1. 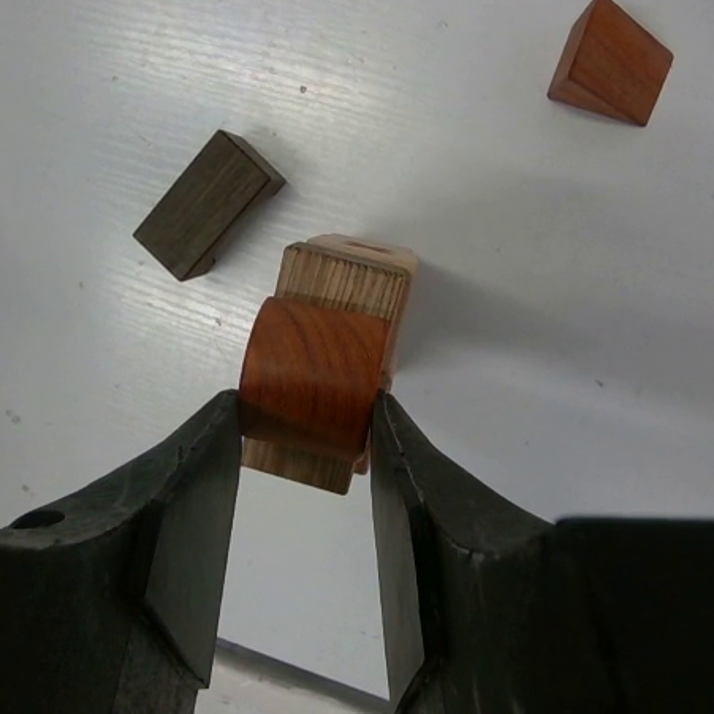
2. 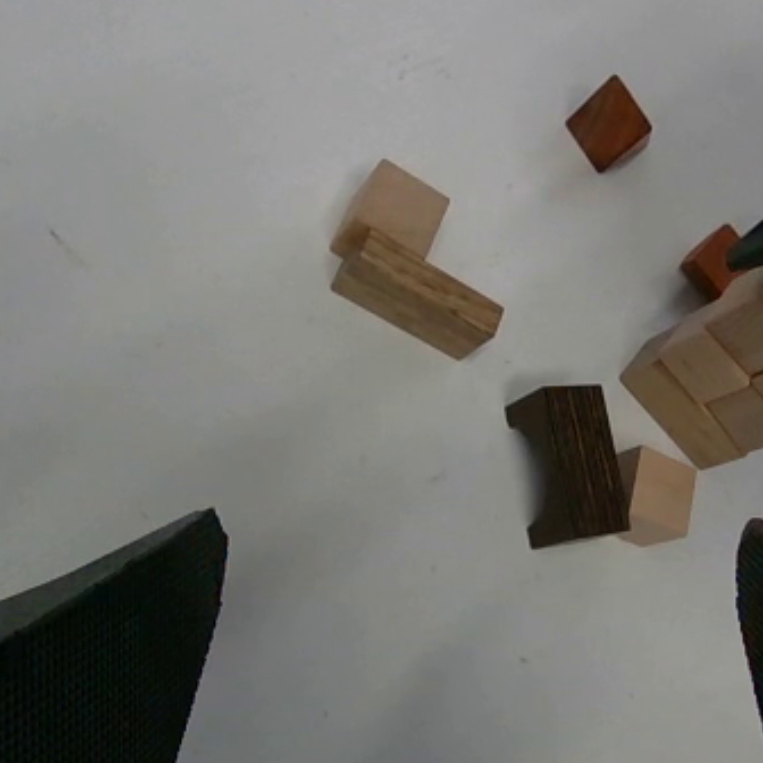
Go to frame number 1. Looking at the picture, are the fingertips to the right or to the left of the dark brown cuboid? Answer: right
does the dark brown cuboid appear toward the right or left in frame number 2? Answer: right
